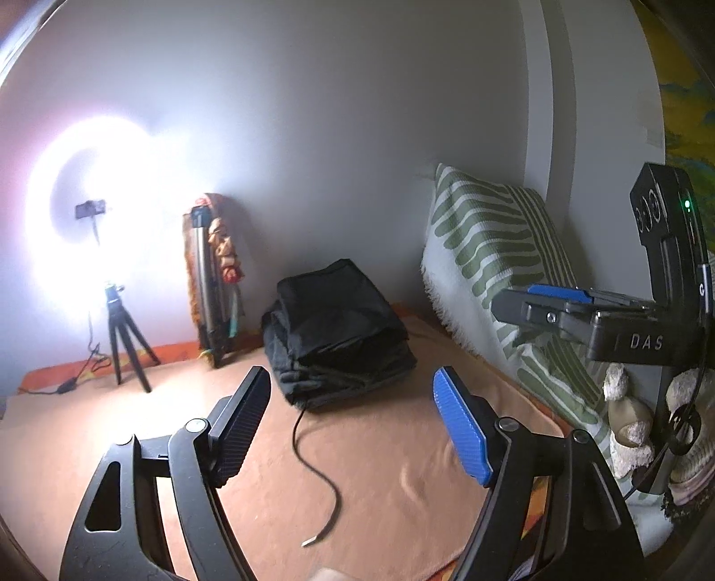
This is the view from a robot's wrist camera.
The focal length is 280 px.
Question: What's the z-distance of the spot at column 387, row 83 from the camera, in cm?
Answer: 47.4 cm.

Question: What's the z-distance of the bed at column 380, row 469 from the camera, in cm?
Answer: 31.1 cm.

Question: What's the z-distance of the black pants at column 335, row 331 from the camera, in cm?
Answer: 38.9 cm.

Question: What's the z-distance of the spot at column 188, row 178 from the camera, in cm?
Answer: 38.9 cm.

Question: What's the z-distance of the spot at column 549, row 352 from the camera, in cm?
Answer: 50.3 cm.

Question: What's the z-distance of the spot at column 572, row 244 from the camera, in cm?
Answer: 93.5 cm.

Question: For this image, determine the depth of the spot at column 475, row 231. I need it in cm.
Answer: 56.2 cm.

